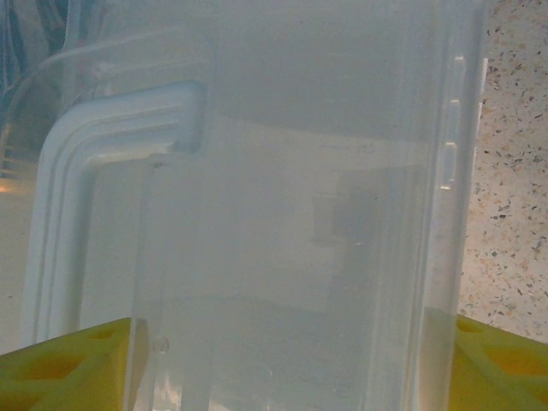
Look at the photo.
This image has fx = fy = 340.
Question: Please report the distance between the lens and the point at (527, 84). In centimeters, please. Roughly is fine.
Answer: about 17 centimeters

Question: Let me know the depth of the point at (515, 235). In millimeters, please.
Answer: about 173 millimeters

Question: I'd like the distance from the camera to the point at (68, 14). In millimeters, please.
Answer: about 251 millimeters

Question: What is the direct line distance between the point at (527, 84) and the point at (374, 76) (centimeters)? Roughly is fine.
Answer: about 8 centimeters

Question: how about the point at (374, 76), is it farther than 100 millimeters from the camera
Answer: yep

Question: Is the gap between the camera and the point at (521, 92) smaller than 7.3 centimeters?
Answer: nope

